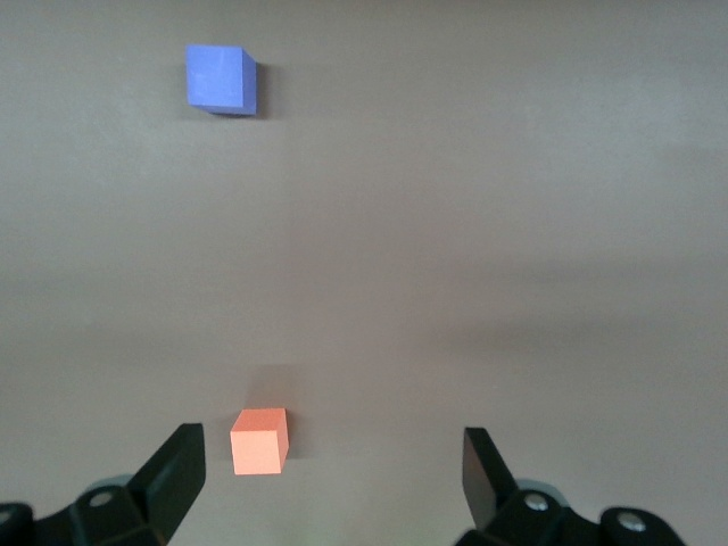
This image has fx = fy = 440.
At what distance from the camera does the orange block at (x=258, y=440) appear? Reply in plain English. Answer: From where the picture was taken, the orange block at (x=258, y=440) is about 562 millimeters away.
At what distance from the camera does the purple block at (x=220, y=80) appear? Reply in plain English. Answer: From where the picture was taken, the purple block at (x=220, y=80) is about 466 millimeters away.
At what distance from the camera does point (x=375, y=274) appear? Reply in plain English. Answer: From where the picture was taken, point (x=375, y=274) is about 573 millimeters away.
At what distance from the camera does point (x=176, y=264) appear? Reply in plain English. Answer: From where the picture was taken, point (x=176, y=264) is about 568 millimeters away.
